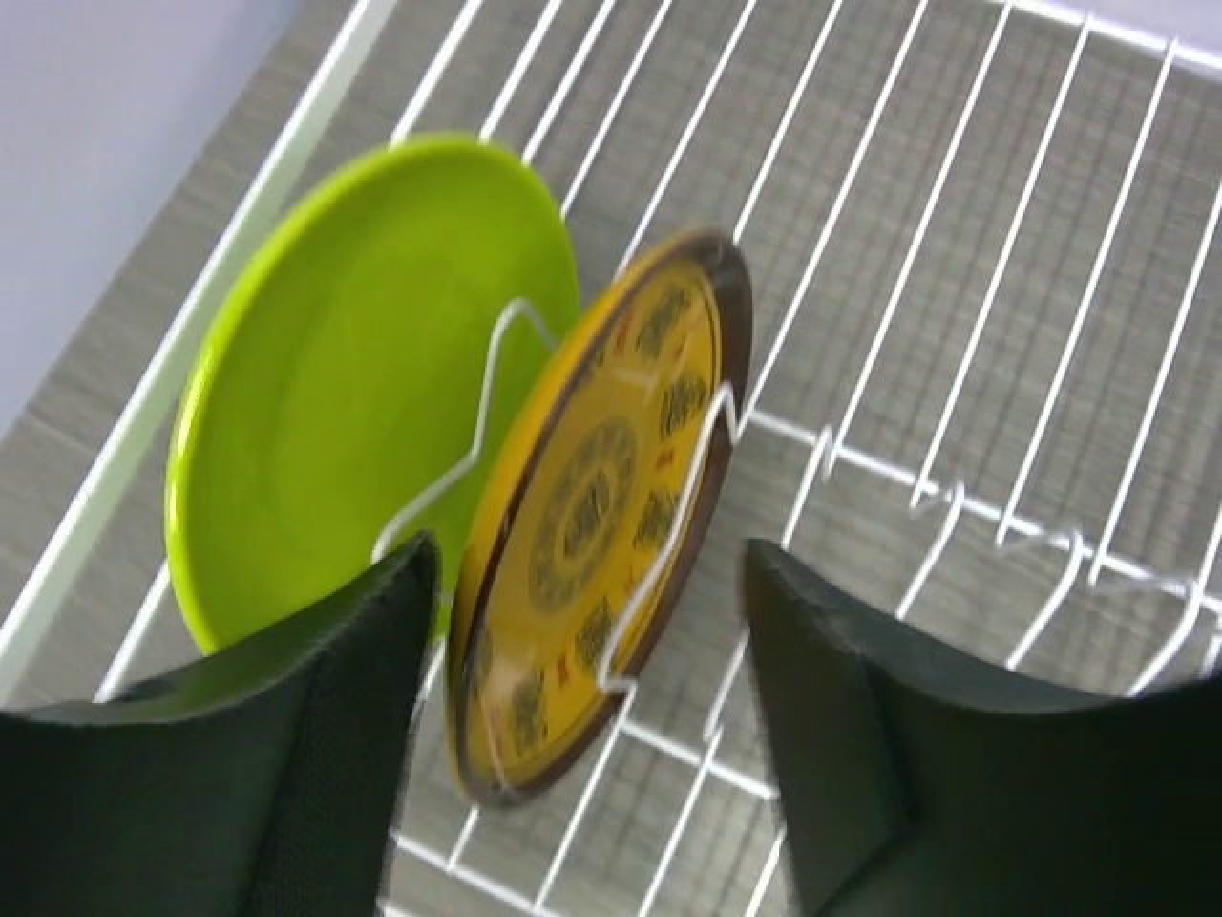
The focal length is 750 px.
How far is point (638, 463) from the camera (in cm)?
21.5
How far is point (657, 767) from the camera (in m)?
0.25
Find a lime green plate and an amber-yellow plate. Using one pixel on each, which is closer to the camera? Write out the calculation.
Lime green plate: at (346, 365), depth ≈ 17.3 cm
Amber-yellow plate: at (594, 497), depth ≈ 20.0 cm
Compare the depths: 17.3 < 20.0
Closer: lime green plate
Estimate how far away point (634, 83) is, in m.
0.30
